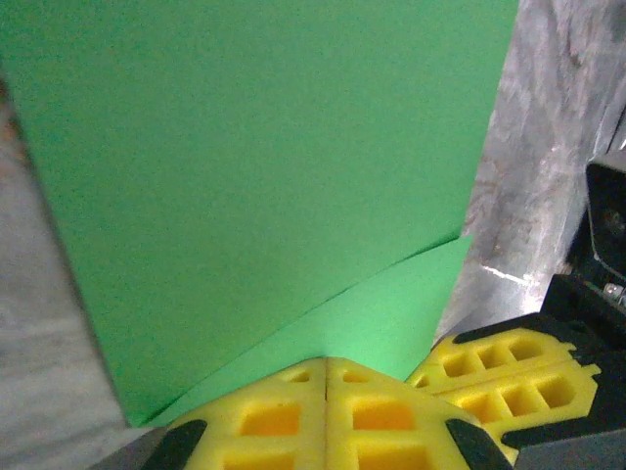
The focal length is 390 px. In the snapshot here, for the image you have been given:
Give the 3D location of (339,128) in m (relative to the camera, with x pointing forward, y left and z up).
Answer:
(0.069, -0.004, 0.019)

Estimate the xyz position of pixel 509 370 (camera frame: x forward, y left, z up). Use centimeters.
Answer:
(12.7, -6.4, -4.5)

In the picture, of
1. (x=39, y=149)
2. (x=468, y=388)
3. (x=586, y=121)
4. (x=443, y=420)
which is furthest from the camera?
(x=586, y=121)

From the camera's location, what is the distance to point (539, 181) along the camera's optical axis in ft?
0.605

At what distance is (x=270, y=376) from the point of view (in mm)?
80

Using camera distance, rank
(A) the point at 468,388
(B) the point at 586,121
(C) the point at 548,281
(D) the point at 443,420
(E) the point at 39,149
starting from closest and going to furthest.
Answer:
(E) the point at 39,149 < (D) the point at 443,420 < (A) the point at 468,388 < (B) the point at 586,121 < (C) the point at 548,281

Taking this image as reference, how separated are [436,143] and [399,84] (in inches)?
0.88

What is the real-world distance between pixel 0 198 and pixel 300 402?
5.5cm

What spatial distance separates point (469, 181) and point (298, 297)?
0.066m

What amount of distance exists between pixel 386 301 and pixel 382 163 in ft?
0.131

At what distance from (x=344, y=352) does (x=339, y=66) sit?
0.067 m

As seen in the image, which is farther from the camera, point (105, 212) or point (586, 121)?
point (586, 121)

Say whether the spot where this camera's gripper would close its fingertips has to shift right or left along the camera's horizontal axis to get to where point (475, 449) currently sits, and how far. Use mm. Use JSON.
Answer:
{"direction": "right", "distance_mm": 22}

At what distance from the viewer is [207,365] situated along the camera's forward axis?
0.066 metres

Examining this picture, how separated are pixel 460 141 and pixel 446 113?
0.040 ft

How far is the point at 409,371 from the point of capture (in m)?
0.137

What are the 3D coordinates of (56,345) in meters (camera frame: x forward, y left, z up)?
(0.047, 0.033, -0.014)

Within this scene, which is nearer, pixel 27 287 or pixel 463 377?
pixel 27 287

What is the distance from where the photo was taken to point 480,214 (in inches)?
5.53

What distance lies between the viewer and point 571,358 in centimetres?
12.5

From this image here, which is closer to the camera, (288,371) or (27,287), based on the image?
(27,287)

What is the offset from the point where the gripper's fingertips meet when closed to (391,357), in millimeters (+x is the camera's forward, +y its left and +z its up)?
(27, -22, -3)

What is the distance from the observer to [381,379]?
0.255 ft

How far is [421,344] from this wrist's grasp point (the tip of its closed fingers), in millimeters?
55

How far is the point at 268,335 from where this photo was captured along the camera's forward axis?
0.075m

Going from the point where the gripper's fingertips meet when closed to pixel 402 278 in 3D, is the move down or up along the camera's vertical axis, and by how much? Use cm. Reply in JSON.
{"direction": "up", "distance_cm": 2.3}

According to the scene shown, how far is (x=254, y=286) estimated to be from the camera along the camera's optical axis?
0.222 ft
